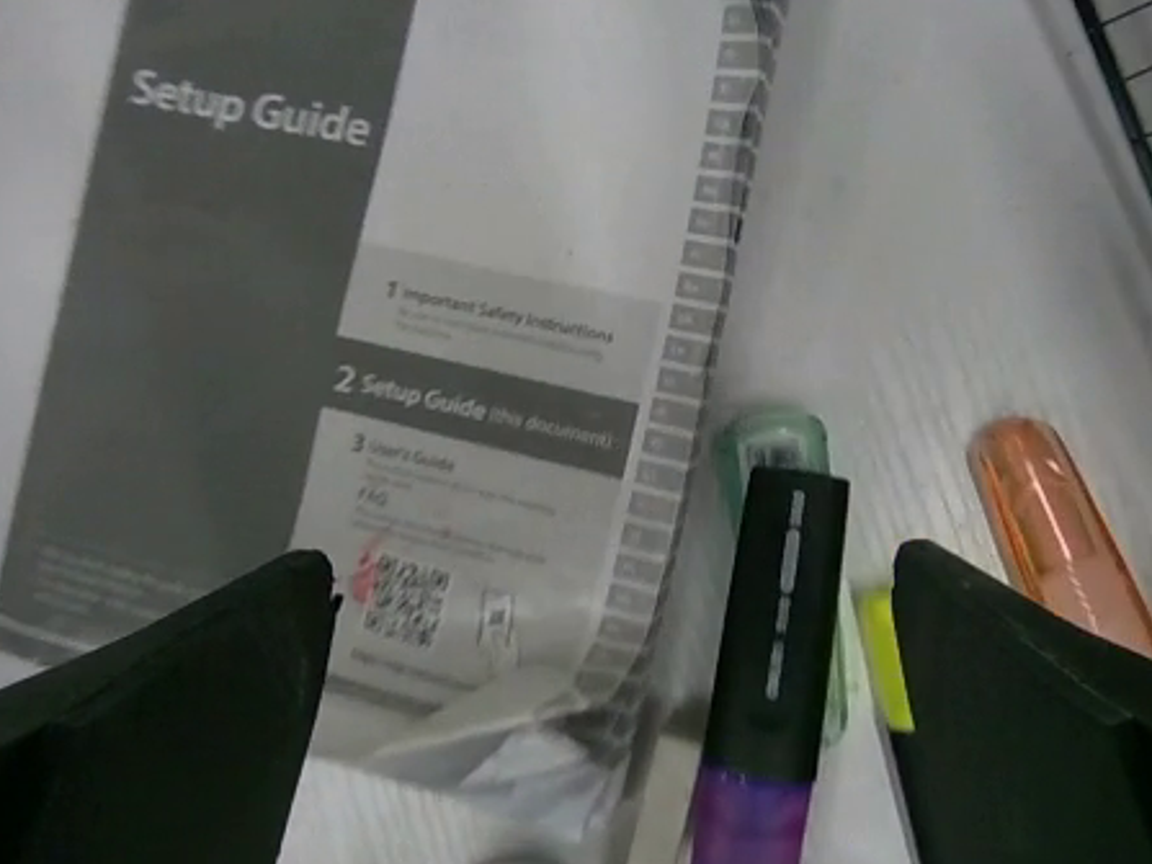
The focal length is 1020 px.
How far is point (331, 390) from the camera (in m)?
0.278
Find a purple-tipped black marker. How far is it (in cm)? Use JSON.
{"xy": [758, 764], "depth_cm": 23.9}
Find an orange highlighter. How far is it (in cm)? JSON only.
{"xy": [1057, 548], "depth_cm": 24.7}
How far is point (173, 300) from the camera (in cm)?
28.4
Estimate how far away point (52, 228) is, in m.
0.291
